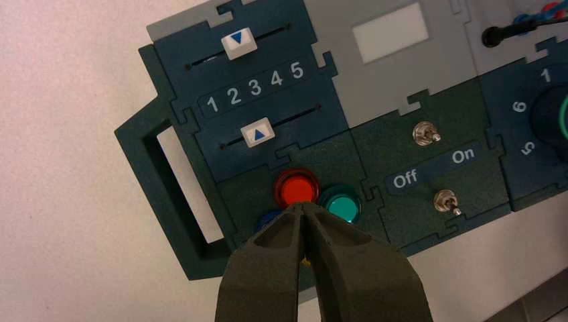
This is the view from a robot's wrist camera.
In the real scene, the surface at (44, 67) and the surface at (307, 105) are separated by 24.2 cm, point to point.
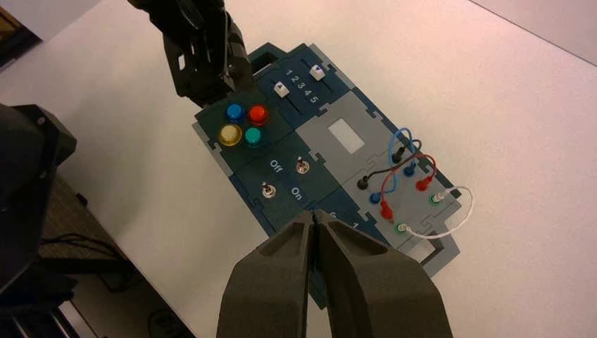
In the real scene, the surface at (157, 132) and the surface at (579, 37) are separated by 71.8 cm, point to point.
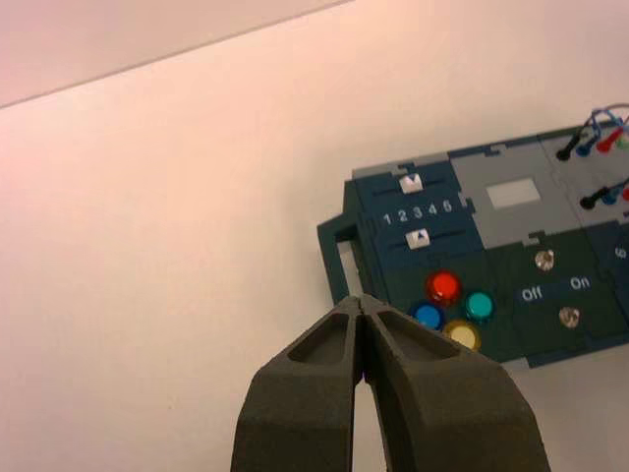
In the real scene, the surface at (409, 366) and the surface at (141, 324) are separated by 43.0 cm, point to point.
